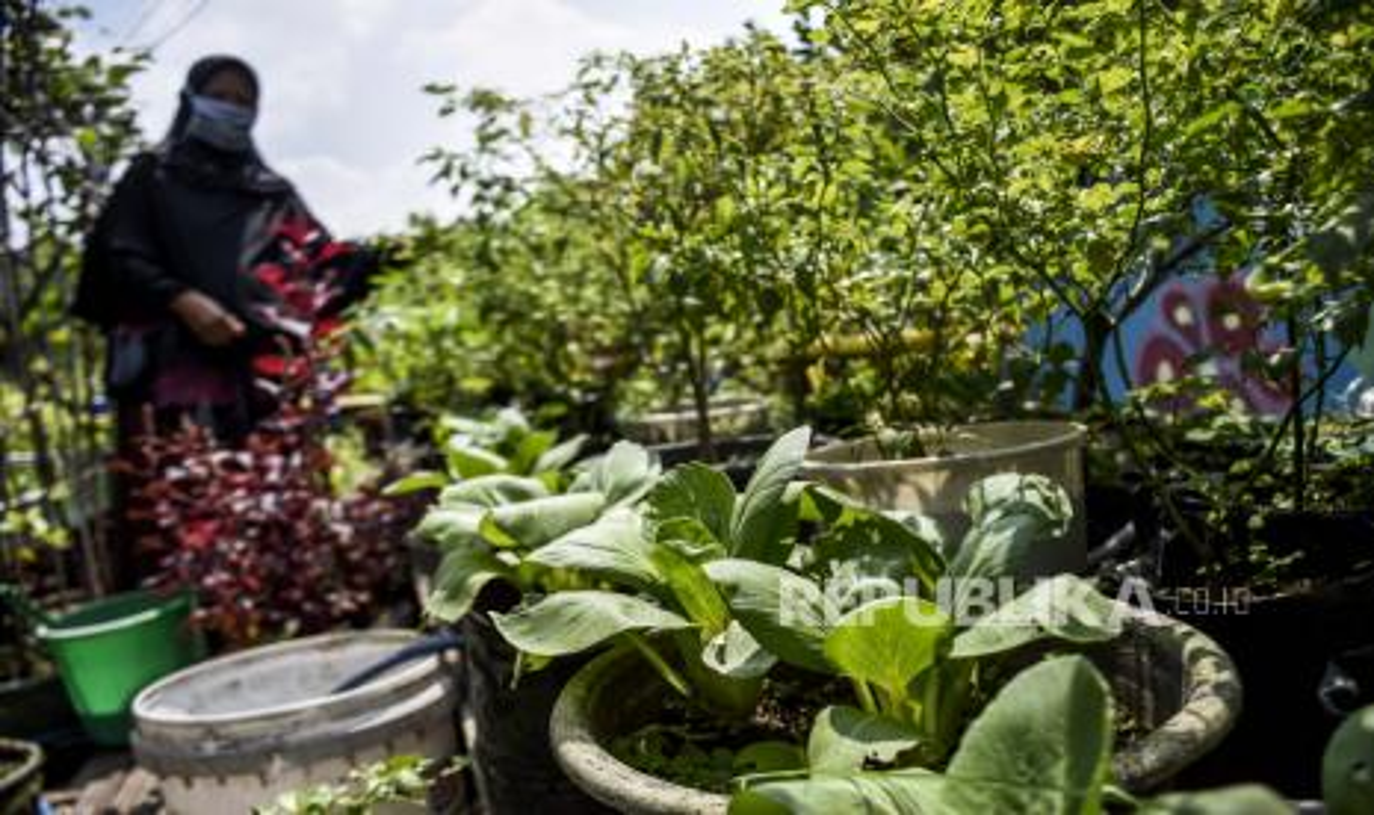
how much farther the red-leafed plant at (273, 482) is than the grey plastic pot at (961, 473):
1.0 m
the green bucket distance from viewpoint:
3.1 m
distance from camera to the woman in black hijab:
3.6 m
sensor-to-spot at (1094, 208) distance:
1.9 m
the spot at (938, 101) depth (from camera):
1.9 m
depth reading for the spot at (855, 651):
1.7 m
